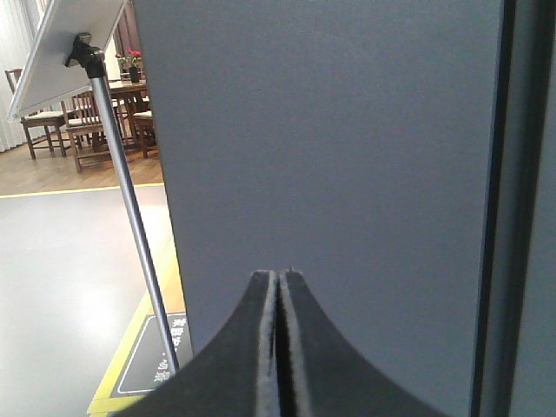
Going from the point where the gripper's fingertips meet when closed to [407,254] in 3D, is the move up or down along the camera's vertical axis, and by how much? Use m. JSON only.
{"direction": "down", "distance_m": 0.040}

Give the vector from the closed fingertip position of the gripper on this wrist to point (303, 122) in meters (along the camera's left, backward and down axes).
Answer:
(-0.028, -0.355, -0.113)

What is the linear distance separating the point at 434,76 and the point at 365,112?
3.11 inches

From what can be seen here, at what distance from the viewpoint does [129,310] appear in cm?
186.3

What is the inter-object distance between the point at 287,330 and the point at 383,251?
0.457 metres

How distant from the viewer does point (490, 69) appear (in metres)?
0.445

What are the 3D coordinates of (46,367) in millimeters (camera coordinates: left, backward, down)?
(851, -1583, 625)

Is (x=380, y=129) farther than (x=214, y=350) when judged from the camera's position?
Yes

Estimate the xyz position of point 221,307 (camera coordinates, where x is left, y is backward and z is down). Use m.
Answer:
(0.074, -0.549, 0.143)

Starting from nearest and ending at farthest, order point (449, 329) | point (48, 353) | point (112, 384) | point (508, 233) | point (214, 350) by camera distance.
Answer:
point (214, 350)
point (508, 233)
point (449, 329)
point (112, 384)
point (48, 353)

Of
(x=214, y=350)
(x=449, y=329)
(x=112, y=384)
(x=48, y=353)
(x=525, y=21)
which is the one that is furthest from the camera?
(x=48, y=353)

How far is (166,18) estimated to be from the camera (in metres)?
0.443

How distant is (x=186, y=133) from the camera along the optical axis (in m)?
0.480

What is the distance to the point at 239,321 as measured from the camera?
8.8 cm

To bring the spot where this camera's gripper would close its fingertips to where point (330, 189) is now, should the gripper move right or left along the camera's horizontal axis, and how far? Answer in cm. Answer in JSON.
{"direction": "right", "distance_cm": 6.1}

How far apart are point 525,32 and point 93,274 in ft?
7.317

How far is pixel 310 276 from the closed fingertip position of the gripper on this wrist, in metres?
0.424

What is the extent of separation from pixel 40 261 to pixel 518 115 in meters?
2.580

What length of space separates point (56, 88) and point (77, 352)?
1.263 meters

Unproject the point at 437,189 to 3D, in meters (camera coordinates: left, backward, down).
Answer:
(-0.182, -0.493, -0.008)

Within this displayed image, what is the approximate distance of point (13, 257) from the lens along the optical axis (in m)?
2.536

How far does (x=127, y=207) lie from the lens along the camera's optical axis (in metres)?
0.863

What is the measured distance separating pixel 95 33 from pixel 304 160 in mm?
475

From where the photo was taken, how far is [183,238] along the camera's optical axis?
0.518 metres

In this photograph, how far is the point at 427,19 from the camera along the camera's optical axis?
0.432m

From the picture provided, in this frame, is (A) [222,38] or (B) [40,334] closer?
(A) [222,38]

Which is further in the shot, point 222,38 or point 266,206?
point 266,206
